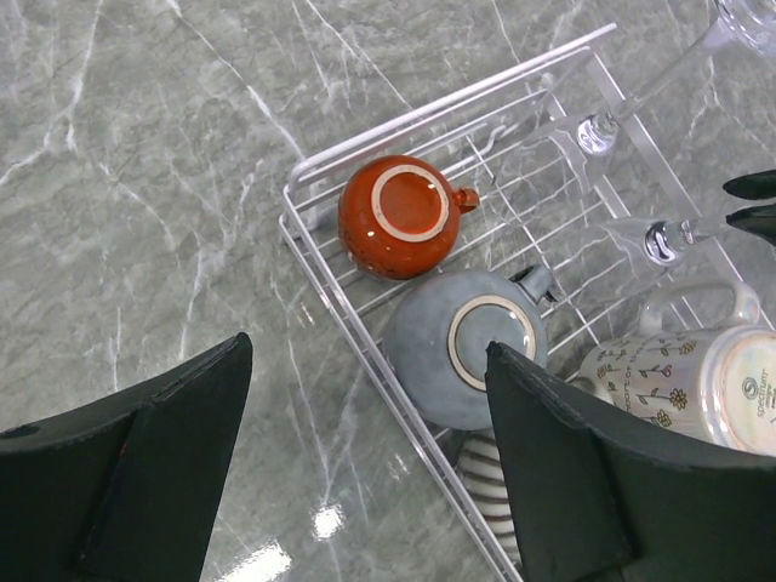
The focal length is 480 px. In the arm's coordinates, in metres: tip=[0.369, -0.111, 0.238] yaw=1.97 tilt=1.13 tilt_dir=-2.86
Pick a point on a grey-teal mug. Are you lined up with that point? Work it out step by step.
Grey-teal mug: at (467, 346)
Where the gripper would land if lowered vertically: (310, 382)
Error right in the picture ≈ 0.073 m
Error up in the picture ≈ 0.016 m
Picture right, in the arm's axes = (cos(yaw), sin(yaw)) = (cos(1.97), sin(1.97)) = (-0.389, 0.921)
Picture up, in the arm's axes = (-sin(yaw), cos(yaw)) = (-0.921, -0.389)
Move = error right × picture right + error up × picture up = 0.073 × (-0.389, 0.921) + 0.016 × (-0.921, -0.389) = (-0.043, 0.061) m
Target = tip + move = (0.369, -0.111) + (-0.043, 0.061) = (0.326, -0.050) m
Length of the move = √((-0.043)² + 0.061²) = 0.075 m
Lined up (within 0.02 m)? 0.075 ≥ 0.02, so no
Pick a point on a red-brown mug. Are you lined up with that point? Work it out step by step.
Red-brown mug: at (400, 218)
Where the gripper would land if lowered vertically: (310, 382)
Error right in the picture ≈ 0.041 m
Error up in the picture ≈ 0.095 m
Picture right, in the arm's axes = (cos(yaw), sin(yaw)) = (cos(1.97), sin(1.97)) = (-0.389, 0.921)
Picture up, in the arm's axes = (-sin(yaw), cos(yaw)) = (-0.921, -0.389)
Move = error right × picture right + error up × picture up = 0.041 × (-0.389, 0.921) + 0.095 × (-0.921, -0.389) = (-0.103, 0.001) m
Target = tip + move = (0.369, -0.111) + (-0.103, 0.001) = (0.266, -0.110) m
Length of the move = √((-0.103)² + 0.001²) = 0.103 m
Lined up (within 0.02 m)? 0.103 ≥ 0.02, so no
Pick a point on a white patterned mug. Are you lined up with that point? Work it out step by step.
White patterned mug: at (691, 382)
Where the gripper would land if lowered vertically: (310, 382)
Error right in the picture ≈ 0.201 m
Error up in the picture ≈ -0.001 m
Picture right, in the arm's axes = (cos(yaw), sin(yaw)) = (cos(1.97), sin(1.97)) = (-0.389, 0.921)
Picture up, in the arm's axes = (-sin(yaw), cos(yaw)) = (-0.921, -0.389)
Move = error right × picture right + error up × picture up = 0.201 × (-0.389, 0.921) + (-0.001) × (-0.921, -0.389) = (-0.077, 0.186) m
Target = tip + move = (0.369, -0.111) + (-0.077, 0.186) = (0.292, 0.075) m
Length of the move = √((-0.077)² + 0.186²) = 0.201 m
Lined up (within 0.02 m)? 0.201 ≥ 0.02, so no
